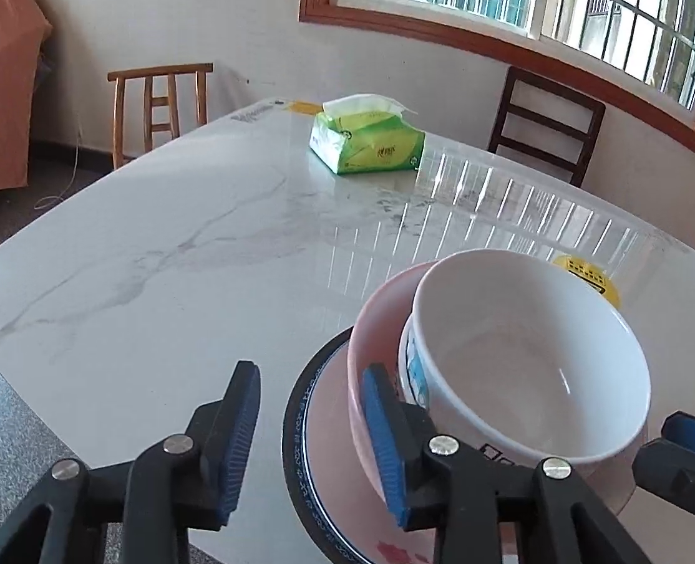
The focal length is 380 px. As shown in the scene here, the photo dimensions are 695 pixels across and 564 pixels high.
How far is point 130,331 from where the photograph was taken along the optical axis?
0.257 metres

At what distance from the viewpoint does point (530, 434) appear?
0.504 ft

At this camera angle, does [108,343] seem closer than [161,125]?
Yes

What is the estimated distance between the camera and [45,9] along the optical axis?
118.7 centimetres

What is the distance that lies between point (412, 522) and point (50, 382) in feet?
0.874

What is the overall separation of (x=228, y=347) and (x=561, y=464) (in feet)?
0.775

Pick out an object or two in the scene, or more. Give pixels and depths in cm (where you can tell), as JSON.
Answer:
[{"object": "desk", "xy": [192, 263], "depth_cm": 32.5}, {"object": "plate", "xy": [301, 438], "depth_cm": 18.0}, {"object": "pink bowl", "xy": [367, 357]}]

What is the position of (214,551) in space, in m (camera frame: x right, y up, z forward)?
(-0.066, -0.146, 0.159)

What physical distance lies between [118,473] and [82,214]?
400 millimetres

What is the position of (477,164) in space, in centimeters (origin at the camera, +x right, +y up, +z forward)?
(22.3, 19.5, 60.1)

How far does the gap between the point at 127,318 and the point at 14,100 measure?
1.960 meters

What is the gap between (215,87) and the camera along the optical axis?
51.77 inches

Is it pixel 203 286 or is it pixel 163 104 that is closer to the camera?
pixel 203 286

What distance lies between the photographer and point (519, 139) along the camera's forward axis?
1.098 meters

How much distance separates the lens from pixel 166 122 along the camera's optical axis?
1.280 metres

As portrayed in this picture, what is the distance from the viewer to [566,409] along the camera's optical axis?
157 millimetres

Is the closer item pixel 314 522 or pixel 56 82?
pixel 314 522

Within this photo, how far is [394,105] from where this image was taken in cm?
47.7
